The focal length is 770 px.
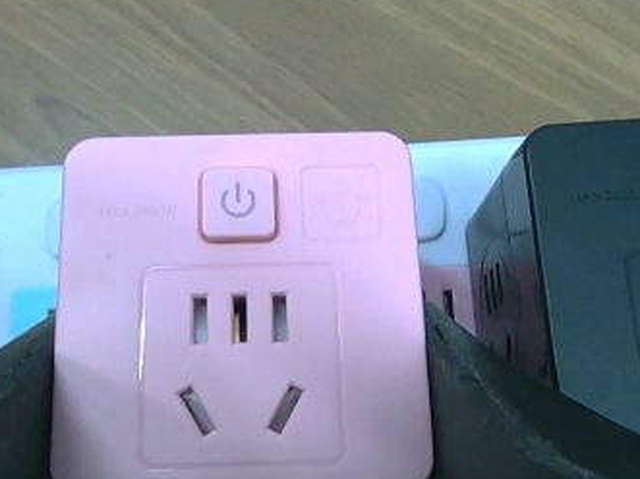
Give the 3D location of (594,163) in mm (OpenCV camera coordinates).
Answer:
(48, -13, 137)

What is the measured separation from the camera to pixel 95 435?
4.44 inches

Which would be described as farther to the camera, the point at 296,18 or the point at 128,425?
the point at 296,18

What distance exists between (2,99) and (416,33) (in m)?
0.129

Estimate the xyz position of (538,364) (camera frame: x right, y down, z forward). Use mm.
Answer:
(37, 21, 134)

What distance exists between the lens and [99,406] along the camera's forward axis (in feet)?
0.373

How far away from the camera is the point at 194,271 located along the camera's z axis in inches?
4.64

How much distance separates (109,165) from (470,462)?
70 mm

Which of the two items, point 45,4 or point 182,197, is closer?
point 182,197

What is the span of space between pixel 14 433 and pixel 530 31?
19.1 cm

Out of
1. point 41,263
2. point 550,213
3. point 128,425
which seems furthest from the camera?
point 41,263

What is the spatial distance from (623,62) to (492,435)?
0.176 metres

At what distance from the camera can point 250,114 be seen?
229mm

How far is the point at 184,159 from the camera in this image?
0.121m

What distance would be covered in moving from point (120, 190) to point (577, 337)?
78 millimetres

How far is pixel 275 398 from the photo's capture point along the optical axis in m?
0.116

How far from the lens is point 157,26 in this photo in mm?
235

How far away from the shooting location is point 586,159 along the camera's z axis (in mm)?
137

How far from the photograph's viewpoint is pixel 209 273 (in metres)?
0.118

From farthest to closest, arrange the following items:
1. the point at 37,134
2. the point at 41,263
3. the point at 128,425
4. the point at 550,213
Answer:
the point at 37,134 > the point at 41,263 > the point at 550,213 > the point at 128,425

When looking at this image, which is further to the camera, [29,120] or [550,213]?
[29,120]

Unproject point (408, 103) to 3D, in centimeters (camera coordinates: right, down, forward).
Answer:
(2.6, -4.1, 22.9)
